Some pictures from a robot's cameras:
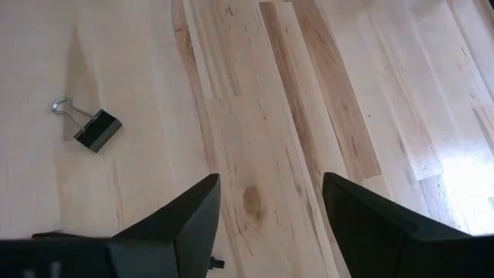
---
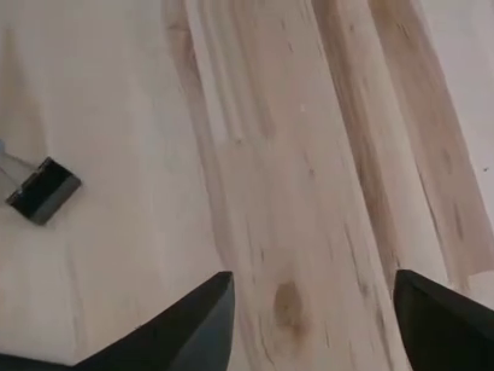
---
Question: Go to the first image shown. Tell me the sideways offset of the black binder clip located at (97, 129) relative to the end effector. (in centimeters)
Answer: Left: 13.8 cm.

